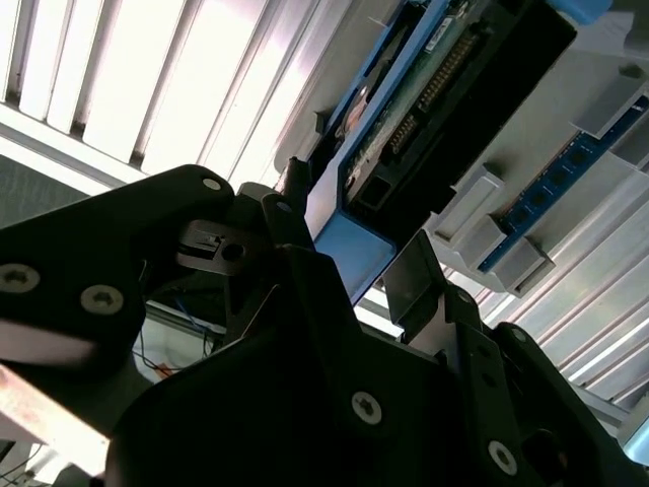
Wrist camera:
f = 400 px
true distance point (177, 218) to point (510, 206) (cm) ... 24
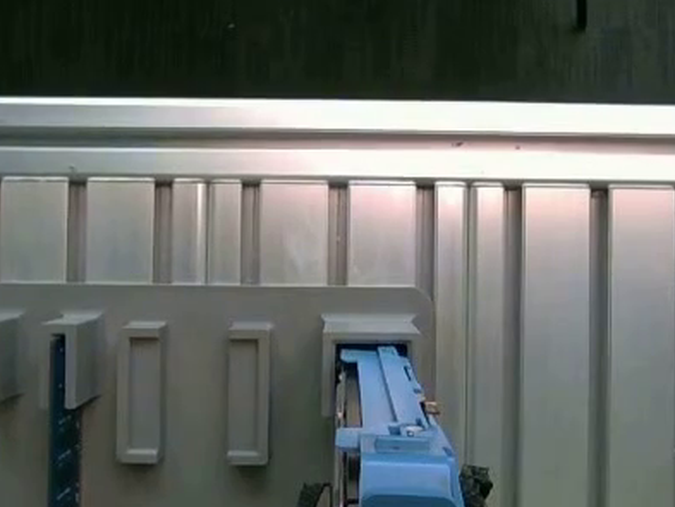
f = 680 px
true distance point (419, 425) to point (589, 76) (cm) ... 110
